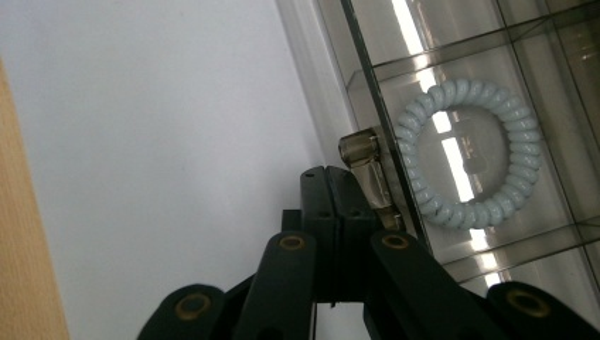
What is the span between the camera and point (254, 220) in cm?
11.1

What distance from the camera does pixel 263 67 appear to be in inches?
4.49

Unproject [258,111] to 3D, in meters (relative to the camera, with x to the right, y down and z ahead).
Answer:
(-0.015, -0.021, 0.113)

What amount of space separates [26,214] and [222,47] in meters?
0.11

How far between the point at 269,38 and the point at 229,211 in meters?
0.07

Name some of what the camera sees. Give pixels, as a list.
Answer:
- pale blue spiral hair tie [470, 152]

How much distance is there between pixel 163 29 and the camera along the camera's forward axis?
113mm

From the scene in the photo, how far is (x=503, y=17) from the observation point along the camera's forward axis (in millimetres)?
119

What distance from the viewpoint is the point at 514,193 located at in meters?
0.10

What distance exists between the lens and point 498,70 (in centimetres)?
11.8

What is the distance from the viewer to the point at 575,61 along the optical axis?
118mm

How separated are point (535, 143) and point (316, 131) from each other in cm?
7.9

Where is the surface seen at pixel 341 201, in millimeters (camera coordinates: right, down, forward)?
(11, 8, 79)

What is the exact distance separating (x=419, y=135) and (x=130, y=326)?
11.8 centimetres

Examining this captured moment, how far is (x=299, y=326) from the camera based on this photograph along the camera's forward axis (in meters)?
0.05
